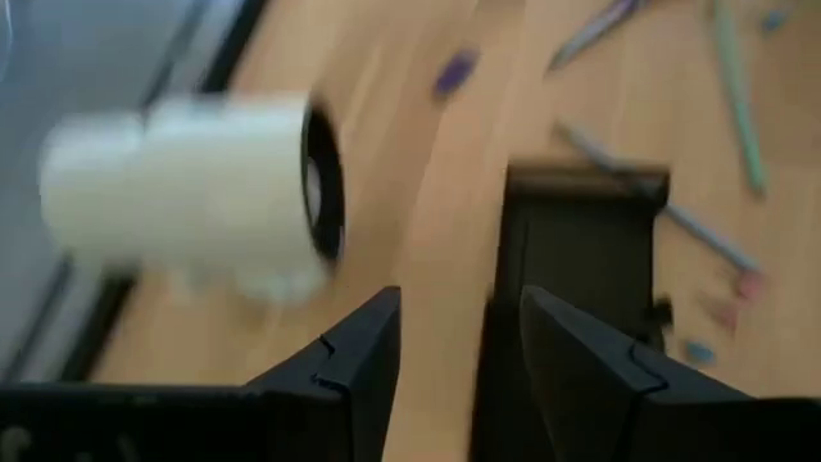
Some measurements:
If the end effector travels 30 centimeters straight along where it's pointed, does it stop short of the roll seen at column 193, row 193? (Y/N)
N
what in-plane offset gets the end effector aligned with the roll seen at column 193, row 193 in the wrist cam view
The in-plane displacement between the gripper axis and the roll seen at column 193, row 193 amounts to 12.7 centimeters left and 0.2 centimeters up.
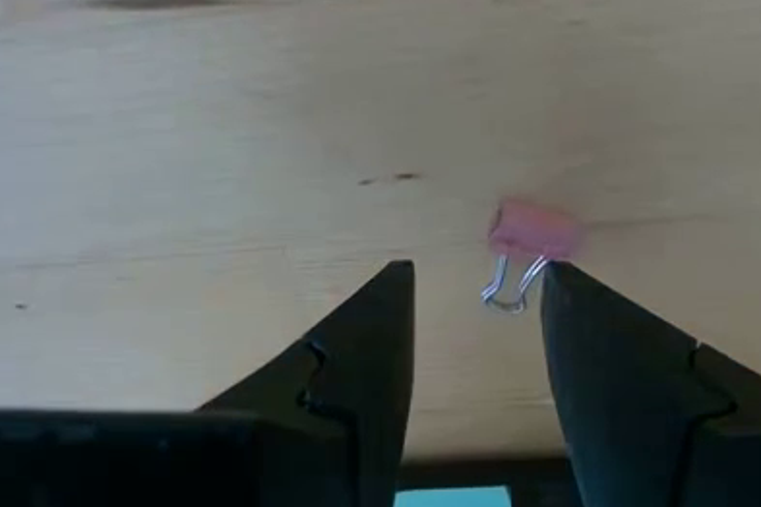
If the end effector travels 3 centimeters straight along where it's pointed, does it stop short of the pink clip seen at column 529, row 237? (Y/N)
N
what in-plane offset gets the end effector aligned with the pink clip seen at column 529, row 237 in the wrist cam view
The in-plane displacement between the gripper axis and the pink clip seen at column 529, row 237 amounts to 1.0 centimeters right and 0.4 centimeters up.
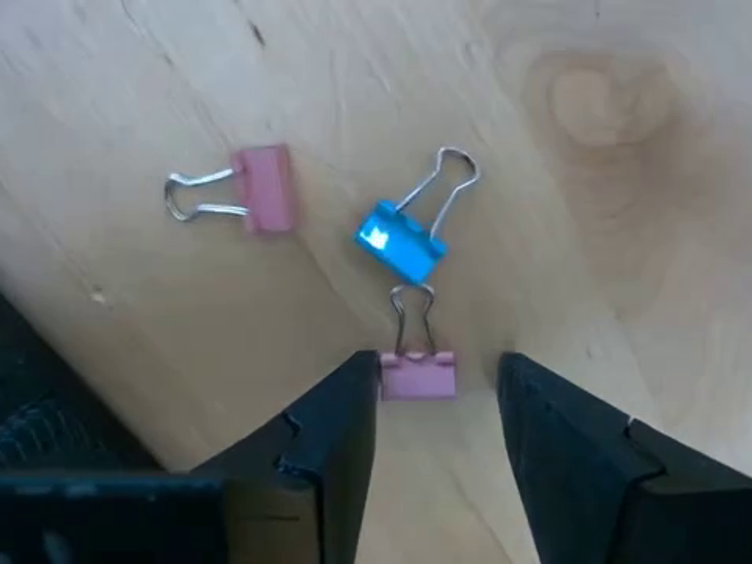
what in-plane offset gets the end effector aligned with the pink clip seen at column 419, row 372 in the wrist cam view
The in-plane displacement between the gripper axis and the pink clip seen at column 419, row 372 amounts to 0.5 centimeters left and 0.5 centimeters up.
